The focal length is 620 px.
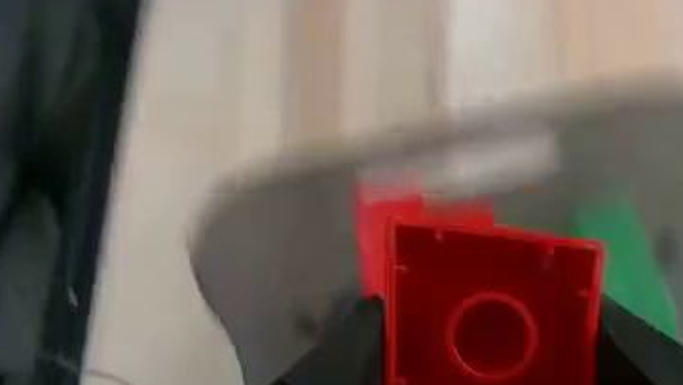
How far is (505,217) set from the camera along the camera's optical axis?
0.223 meters

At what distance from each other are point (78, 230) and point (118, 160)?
3.3 centimetres

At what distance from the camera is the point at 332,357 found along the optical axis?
0.081 m

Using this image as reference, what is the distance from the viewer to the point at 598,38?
0.239m

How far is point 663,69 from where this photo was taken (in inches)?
8.94

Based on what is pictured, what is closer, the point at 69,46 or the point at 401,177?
the point at 401,177

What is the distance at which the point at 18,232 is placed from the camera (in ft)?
0.910

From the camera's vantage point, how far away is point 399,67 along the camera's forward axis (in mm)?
259

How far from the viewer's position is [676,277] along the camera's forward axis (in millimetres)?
198

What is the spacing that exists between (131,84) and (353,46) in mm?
101

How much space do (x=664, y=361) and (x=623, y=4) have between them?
0.686 ft

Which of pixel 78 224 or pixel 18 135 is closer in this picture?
pixel 78 224

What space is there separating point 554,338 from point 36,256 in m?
0.240

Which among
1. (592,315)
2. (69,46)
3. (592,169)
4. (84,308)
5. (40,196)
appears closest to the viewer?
(592,315)

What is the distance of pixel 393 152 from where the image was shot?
24.5cm

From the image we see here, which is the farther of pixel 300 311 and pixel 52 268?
pixel 52 268

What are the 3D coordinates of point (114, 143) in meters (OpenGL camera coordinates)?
(-0.095, 0.021, -0.281)

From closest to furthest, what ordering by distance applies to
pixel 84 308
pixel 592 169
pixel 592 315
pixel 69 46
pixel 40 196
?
pixel 592 315
pixel 592 169
pixel 84 308
pixel 40 196
pixel 69 46

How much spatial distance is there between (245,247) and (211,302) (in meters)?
0.024

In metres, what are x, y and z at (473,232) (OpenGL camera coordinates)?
(0.020, -0.006, -0.091)

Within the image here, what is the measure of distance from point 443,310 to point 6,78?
11.37 inches

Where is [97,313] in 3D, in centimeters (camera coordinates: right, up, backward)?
(-9.3, -4.8, -25.3)

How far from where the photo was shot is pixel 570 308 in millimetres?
86
